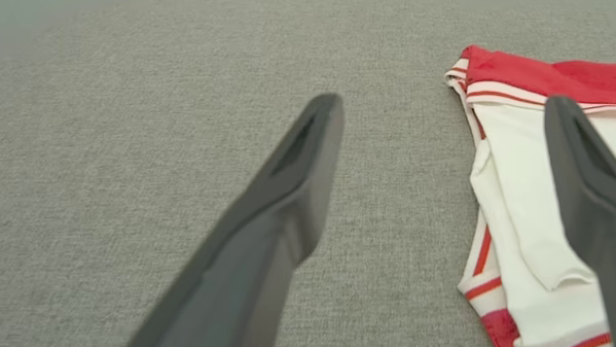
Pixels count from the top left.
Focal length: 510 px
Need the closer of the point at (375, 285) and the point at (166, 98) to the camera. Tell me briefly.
The point at (375, 285) is in front.
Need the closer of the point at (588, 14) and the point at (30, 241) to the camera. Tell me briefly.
The point at (30, 241) is in front.
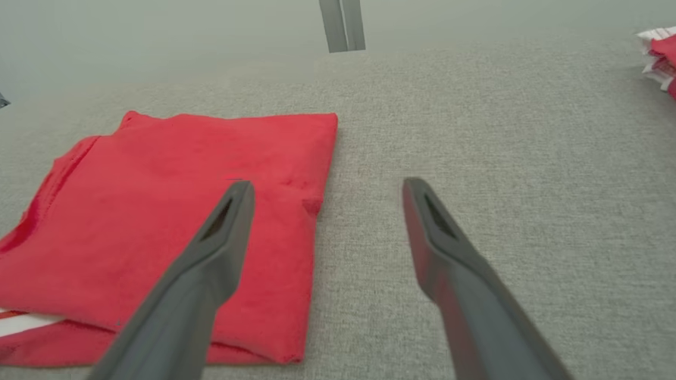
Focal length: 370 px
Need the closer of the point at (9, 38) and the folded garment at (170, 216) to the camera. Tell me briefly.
The folded garment at (170, 216) is in front.
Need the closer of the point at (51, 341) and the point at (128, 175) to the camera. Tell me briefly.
The point at (51, 341) is in front.
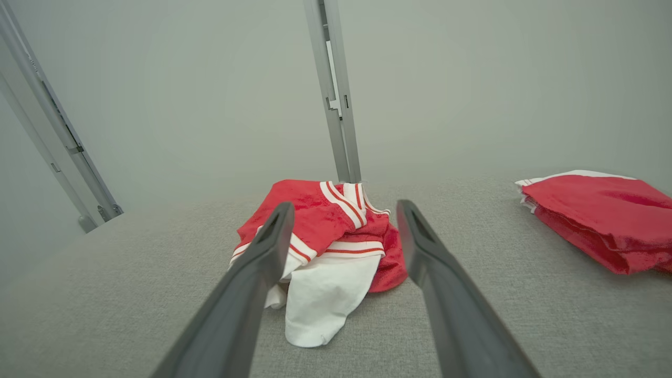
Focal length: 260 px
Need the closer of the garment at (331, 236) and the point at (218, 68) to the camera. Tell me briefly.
The garment at (331, 236) is in front.
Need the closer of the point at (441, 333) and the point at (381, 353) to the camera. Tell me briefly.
The point at (441, 333) is in front.
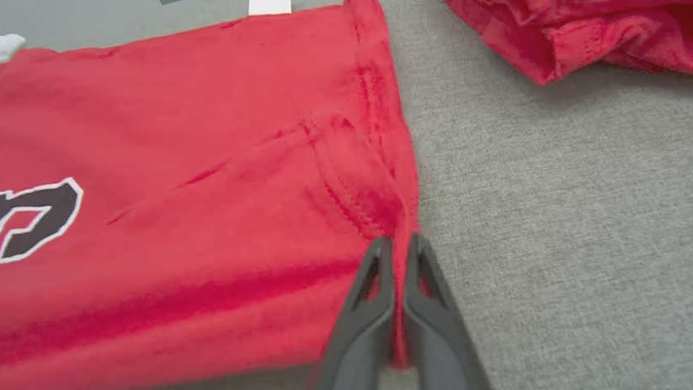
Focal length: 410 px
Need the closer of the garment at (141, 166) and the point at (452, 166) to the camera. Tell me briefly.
The point at (452, 166) is in front.
